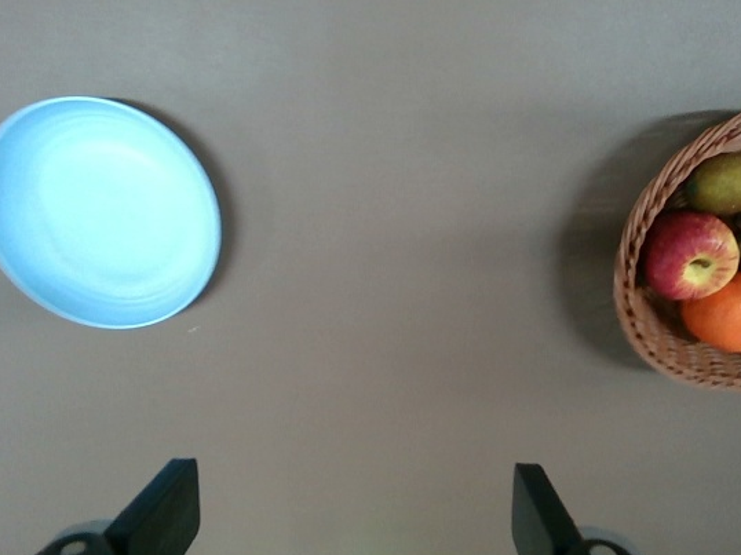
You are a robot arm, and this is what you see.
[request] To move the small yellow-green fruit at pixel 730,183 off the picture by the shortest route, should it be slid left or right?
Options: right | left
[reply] right
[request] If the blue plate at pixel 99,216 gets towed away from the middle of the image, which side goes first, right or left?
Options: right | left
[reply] left
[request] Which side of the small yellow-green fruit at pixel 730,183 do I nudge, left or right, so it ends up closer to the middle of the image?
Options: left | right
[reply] right
